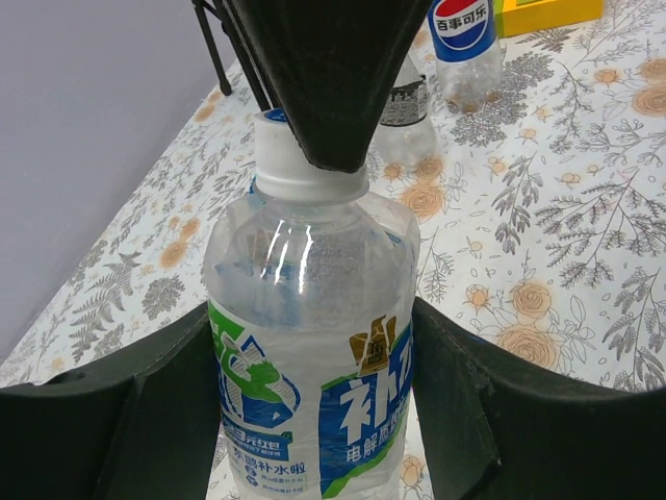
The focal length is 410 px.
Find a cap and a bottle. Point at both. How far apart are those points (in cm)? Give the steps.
Cap: at (287, 177), depth ≈ 10.3 cm
Bottle: at (310, 260), depth ≈ 10.2 cm
Gap in the image plane ≈ 2.2 cm
Depth gap = 10.3 − 10.2 = 0.1 cm
Straight-line distance = √(gap in the image plane² + depth gap²) = √(2.2² + 0.1²) = 2.2 cm
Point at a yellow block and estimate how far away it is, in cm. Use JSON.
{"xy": [516, 16], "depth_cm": 45.4}
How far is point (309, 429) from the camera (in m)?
0.112
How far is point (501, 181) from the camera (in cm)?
37.5
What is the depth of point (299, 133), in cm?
9.0
